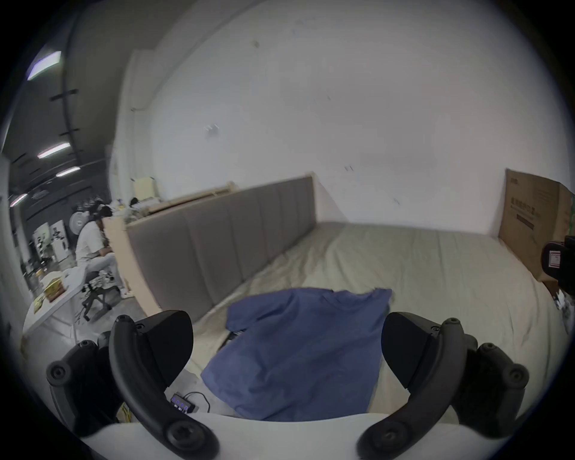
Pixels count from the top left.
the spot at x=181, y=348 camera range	6.0cm
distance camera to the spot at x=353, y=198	114.0cm
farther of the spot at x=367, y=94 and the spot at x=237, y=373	The spot at x=367, y=94
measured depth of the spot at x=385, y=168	95.7cm
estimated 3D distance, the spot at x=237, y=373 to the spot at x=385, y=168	125.2cm
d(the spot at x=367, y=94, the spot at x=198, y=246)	130.0cm
